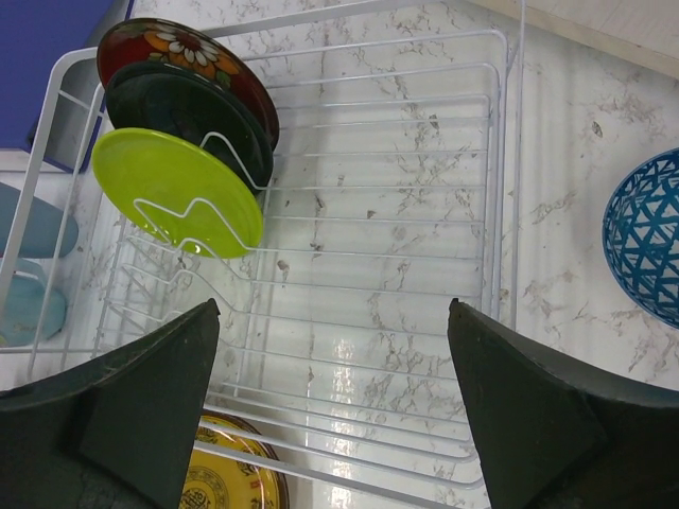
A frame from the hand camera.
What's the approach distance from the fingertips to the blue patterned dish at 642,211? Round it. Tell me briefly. 12 cm in the pointing direction.
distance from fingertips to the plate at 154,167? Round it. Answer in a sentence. That's about 24 cm.
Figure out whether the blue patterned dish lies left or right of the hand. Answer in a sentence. The answer is right.
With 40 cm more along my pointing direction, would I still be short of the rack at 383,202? Nope.
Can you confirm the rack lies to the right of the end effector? Yep.
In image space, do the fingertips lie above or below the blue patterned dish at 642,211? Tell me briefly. In the picture, the fingertips are below the blue patterned dish at 642,211.
